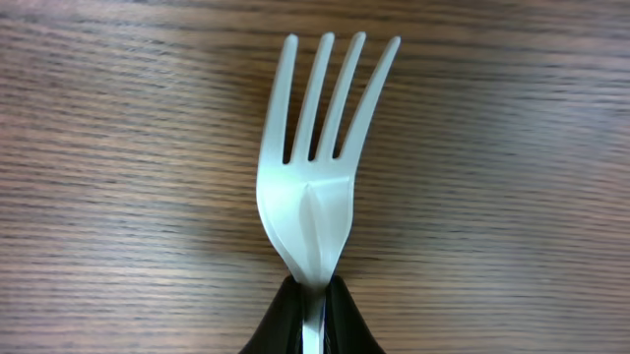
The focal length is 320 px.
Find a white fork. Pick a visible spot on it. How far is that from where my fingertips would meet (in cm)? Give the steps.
Where the fingertips would meet: at (312, 290), depth ≈ 9.5 cm
White fork: at (305, 188), depth ≈ 8.7 cm
Forward = object depth − fingertip depth = 8.7 − 9.5 = -0.8 cm
Right of the fingertips ≈ -0.2 cm
Down from the fingertips ≈ -3.1 cm
Distance = √(forward² + right² + down²) = √((-0.8)² + (-0.2)² + (-3.1)²) = 3.2 cm
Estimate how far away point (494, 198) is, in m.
0.10
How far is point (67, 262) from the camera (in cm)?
8.9
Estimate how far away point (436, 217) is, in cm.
9.9
